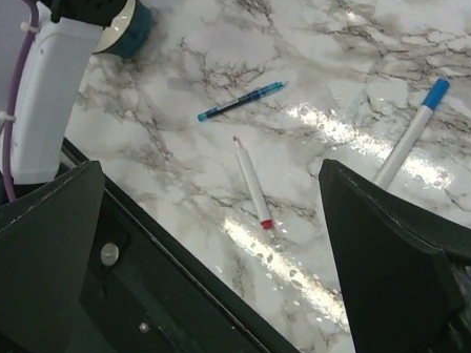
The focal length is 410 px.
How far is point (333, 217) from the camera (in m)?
0.129
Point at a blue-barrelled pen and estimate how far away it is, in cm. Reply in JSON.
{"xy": [273, 87], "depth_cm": 47.5}
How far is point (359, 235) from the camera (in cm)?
10.5
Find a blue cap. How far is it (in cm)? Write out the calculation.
Position in the image: (439, 88)
Edges: (428, 106), (445, 79)
Apparent span = sqrt((445 - 428)^2 + (106 - 79)^2) = 32 px
Real span ≈ 2.9 cm
Distance from the camera = focal length * real span / apparent span = 410 * 2.9 / 32 = 37.2 cm
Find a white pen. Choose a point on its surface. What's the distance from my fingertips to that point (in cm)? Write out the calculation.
Where the fingertips would meet: at (209, 171), depth ≈ 14.9 cm
White pen: at (243, 159), depth ≈ 46.8 cm
Forward = object depth - fingertip depth = 46.8 - 14.9 = 31.9 cm
Right of the fingertips ≈ 2.5 cm
Down from the fingertips ≈ 2.8 cm
Straight-line distance = sqrt(forward^2 + right^2 + down^2) = sqrt(31.9^2 + 2.5^2 + 2.8^2) = 32.1 cm
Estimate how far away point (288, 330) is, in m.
0.392
